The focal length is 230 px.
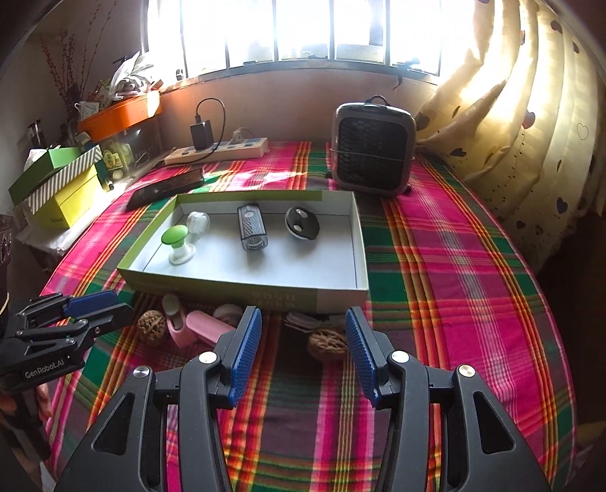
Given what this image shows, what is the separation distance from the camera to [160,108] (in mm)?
496

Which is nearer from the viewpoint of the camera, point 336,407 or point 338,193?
point 336,407

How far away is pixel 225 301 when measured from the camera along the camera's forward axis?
19.3 centimetres

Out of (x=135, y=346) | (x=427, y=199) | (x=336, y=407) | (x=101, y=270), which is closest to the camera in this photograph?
(x=336, y=407)

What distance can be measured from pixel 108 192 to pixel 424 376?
0.68m

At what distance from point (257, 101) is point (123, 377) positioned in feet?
2.10

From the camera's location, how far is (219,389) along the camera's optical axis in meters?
0.07

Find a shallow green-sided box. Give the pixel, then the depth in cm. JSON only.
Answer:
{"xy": [227, 288], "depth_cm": 17.7}

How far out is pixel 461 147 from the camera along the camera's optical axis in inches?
16.64

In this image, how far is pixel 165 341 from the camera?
173 mm

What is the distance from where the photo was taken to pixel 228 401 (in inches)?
2.49

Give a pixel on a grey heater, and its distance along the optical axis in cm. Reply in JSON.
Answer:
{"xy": [373, 148], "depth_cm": 28.1}

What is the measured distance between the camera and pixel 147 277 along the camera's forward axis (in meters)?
0.18

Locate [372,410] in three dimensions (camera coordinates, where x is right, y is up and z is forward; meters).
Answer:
(0.050, -0.110, 0.132)

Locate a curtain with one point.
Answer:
(529,133)

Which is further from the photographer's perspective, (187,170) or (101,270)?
(187,170)

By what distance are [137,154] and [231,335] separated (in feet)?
2.26

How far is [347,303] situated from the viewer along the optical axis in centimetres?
17.5

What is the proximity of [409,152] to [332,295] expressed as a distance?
0.756 feet

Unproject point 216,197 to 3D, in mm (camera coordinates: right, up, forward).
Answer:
(-112, 75, 289)
